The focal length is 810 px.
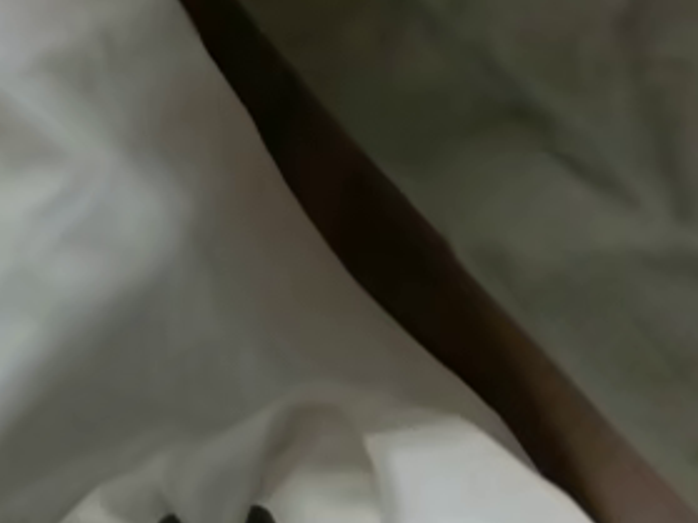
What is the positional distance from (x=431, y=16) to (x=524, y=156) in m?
0.034

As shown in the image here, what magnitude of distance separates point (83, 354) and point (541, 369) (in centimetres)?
10.2

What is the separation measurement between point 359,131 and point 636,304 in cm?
6.6

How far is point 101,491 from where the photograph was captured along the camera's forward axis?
0.180 metres

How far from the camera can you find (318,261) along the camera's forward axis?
0.583 feet

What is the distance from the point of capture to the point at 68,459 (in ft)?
0.609

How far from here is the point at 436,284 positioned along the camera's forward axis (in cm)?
18.0

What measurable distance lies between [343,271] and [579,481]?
6.7 centimetres

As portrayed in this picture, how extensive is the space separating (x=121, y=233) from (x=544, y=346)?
95 mm

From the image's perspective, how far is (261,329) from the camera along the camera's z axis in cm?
17.6

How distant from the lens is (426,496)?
0.169 m

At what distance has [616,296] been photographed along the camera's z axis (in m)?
0.174

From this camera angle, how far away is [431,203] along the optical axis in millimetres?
176

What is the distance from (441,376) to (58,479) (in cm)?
9.3

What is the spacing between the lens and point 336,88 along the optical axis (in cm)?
17.6

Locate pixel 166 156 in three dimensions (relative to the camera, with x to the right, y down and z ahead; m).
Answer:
(-0.041, -0.023, 0.177)

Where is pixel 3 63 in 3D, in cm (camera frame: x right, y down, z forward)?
(-7.9, -4.6, 17.8)

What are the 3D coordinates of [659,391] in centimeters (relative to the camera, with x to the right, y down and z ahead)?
(6.1, 2.6, 17.5)
